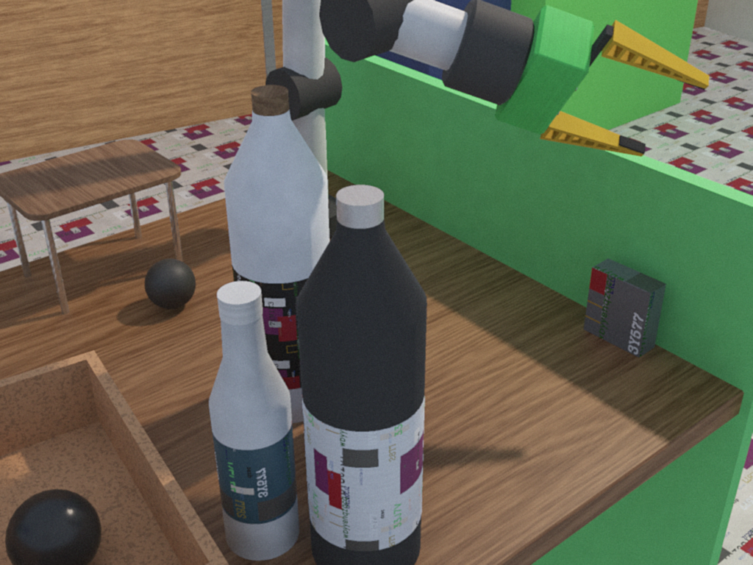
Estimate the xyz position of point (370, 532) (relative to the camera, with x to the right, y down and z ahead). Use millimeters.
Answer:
(-4, 183, 670)

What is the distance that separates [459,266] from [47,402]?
0.509 metres

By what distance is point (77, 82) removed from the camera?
2.895 meters

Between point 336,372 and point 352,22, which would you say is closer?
point 336,372

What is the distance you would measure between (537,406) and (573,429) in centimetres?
4.4

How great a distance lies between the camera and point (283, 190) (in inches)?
29.41

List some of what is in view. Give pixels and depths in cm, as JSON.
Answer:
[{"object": "bottle", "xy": [363, 391], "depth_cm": 60.3}]

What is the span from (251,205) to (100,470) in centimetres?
27.6

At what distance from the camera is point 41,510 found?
0.674 metres

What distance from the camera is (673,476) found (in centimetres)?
101.8

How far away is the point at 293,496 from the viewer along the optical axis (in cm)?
71.5

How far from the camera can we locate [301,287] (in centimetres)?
79.4

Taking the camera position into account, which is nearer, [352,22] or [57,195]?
[352,22]

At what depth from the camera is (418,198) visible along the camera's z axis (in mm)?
1212

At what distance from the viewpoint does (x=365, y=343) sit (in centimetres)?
58.2

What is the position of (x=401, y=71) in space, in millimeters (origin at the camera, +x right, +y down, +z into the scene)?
(31, -267, 1159)

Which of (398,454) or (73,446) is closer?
(398,454)

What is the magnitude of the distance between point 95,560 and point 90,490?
81 millimetres
